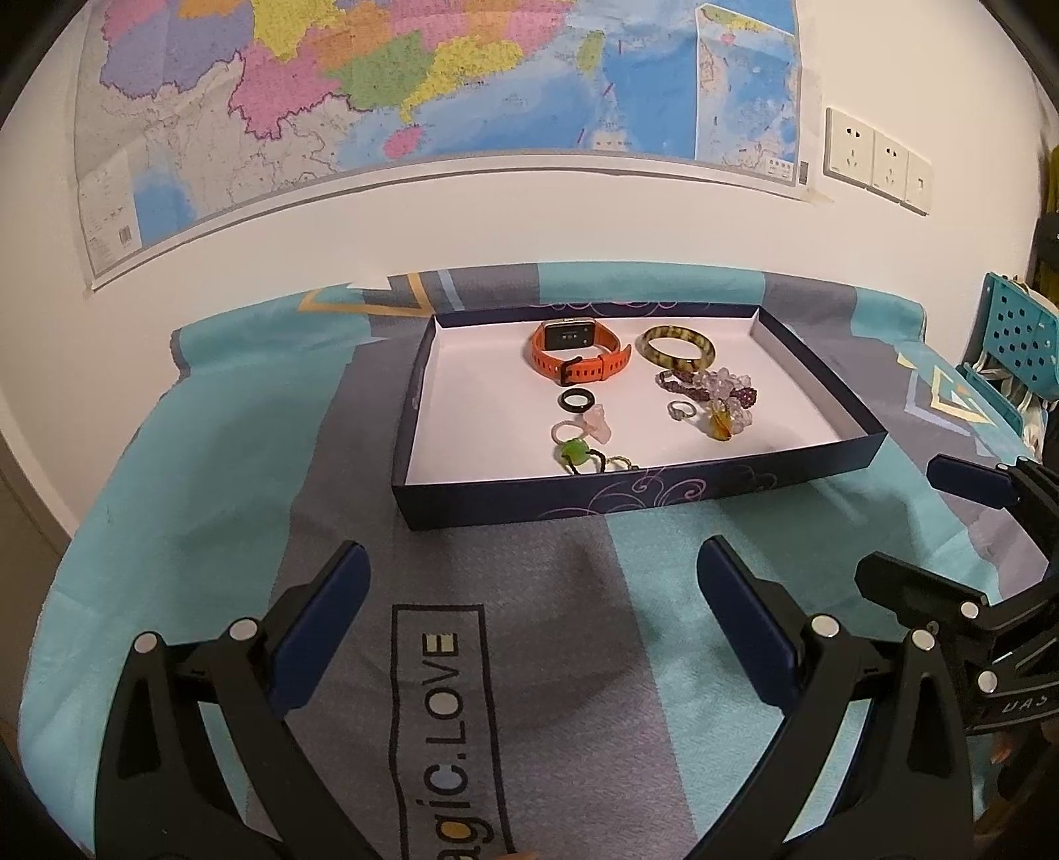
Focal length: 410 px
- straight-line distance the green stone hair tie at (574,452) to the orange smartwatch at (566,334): 13 centimetres
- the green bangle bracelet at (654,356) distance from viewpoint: 30 centimetres
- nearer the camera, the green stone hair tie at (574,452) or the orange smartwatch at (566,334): the green stone hair tie
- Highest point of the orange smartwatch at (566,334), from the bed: 2 centimetres
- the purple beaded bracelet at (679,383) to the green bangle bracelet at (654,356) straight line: 3 centimetres
